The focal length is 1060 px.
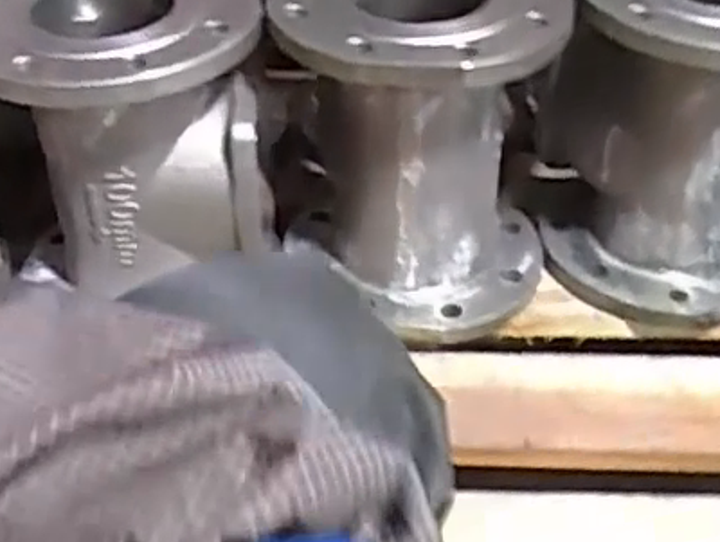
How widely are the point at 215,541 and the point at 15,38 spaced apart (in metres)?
0.570

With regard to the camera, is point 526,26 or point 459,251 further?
point 459,251

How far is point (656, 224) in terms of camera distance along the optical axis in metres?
0.805

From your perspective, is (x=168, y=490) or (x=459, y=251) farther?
(x=459, y=251)

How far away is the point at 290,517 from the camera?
0.205 meters

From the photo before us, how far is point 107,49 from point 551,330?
40.4cm

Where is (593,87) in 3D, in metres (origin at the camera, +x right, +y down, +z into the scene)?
(0.182, -0.143, 0.826)

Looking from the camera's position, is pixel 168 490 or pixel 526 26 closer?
pixel 168 490

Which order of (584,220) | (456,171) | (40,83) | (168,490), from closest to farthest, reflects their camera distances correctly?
(168,490) → (40,83) → (456,171) → (584,220)

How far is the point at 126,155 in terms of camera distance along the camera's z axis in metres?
0.733

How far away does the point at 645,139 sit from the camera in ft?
2.690

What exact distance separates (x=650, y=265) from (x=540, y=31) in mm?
236

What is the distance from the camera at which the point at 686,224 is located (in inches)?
31.00

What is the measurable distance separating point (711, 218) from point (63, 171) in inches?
18.89

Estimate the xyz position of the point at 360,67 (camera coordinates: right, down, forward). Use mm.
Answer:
(1, -128, 664)

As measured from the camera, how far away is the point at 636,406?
76.8 cm

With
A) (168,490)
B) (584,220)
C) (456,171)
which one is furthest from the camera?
(584,220)

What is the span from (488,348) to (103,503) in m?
0.615

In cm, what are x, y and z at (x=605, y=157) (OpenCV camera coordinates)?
(20.1, -9.3, 86.6)

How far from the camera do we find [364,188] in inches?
37.29

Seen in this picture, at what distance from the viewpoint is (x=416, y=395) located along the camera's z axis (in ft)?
1.147

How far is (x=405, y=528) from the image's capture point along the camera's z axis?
242mm

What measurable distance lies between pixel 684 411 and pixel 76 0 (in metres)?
0.522
